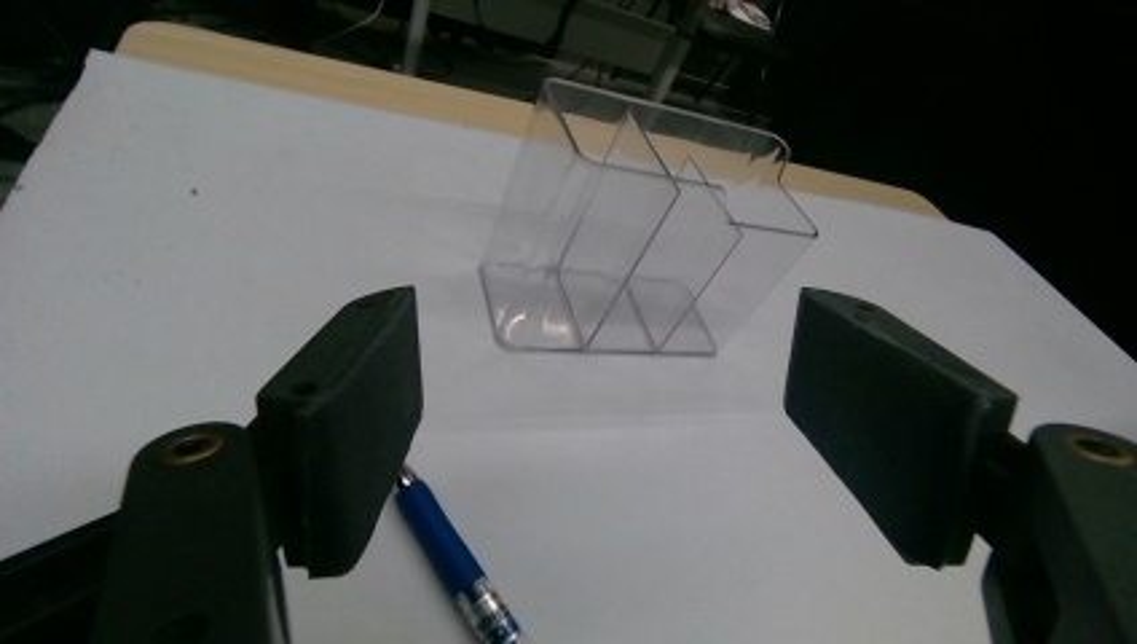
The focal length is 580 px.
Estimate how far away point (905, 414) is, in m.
0.082
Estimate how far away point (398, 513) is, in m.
0.197
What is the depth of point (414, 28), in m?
1.476
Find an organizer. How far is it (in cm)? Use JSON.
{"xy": [652, 229], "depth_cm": 22.8}
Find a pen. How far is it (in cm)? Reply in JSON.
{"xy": [459, 570], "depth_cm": 18.1}
